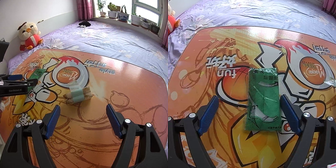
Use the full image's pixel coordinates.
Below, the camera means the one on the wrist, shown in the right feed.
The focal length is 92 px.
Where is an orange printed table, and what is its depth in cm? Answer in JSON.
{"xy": [190, 93], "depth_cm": 12.6}
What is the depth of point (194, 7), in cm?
86.7
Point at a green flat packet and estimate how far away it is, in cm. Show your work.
Position in the image: (263, 100)
Edges: (247, 99), (279, 99)
Size in pixels = 279 − 247 = 32 px
Real size ≈ 4.1 cm
Distance = focal length × real size ÷ size in pixels = 92 × 4.1 ÷ 32 = 11.8 cm
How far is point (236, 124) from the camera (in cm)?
10.4
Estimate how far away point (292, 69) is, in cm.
14.3
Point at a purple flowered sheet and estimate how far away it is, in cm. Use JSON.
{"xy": [265, 10], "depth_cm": 72.7}
